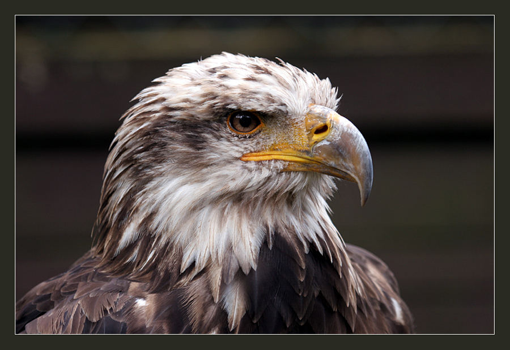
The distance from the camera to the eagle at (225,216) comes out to 46.1 centimetres.
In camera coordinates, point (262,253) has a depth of 46.0 centimetres.
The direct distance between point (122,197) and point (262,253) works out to 9.3 centimetres.
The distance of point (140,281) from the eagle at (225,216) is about 6.4 centimetres.
